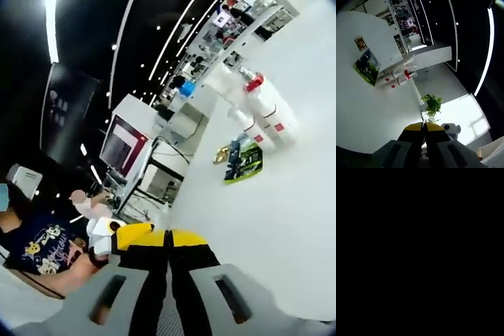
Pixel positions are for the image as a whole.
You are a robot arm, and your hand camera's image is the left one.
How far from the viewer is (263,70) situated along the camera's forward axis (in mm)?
418

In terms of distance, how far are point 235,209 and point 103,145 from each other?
0.780 metres

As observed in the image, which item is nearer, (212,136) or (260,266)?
(260,266)

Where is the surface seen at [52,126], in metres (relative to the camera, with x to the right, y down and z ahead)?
(-0.672, -0.239, 0.644)

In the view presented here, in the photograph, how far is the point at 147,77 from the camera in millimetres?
4896

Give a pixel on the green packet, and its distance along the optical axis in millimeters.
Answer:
(245, 160), 307 millimeters

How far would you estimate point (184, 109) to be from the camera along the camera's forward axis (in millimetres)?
3678

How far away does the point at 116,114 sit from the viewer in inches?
26.65

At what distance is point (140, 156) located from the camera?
75.9 centimetres

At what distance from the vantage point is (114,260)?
15.5 cm

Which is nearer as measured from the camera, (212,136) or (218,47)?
(212,136)

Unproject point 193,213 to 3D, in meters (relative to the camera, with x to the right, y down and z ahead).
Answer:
(0.072, 0.127, 0.398)

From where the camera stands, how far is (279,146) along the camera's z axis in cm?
22.5

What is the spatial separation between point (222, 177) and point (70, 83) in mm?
755

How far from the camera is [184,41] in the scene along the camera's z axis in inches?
161.25

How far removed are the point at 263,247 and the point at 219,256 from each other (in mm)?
89

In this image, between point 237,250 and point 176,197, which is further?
point 176,197

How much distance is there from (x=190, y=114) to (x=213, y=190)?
12.185 feet
